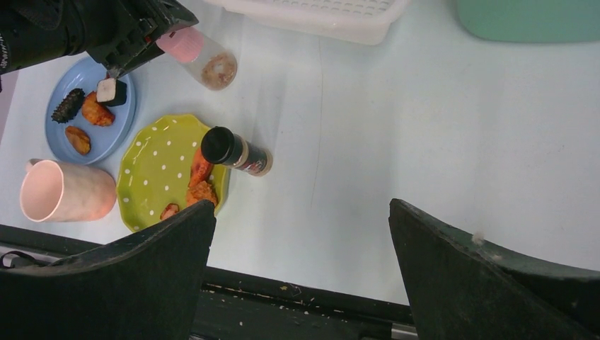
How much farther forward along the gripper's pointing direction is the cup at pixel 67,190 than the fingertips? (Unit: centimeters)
16.0 cm.

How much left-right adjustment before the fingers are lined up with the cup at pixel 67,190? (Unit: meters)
0.324 m to the left.

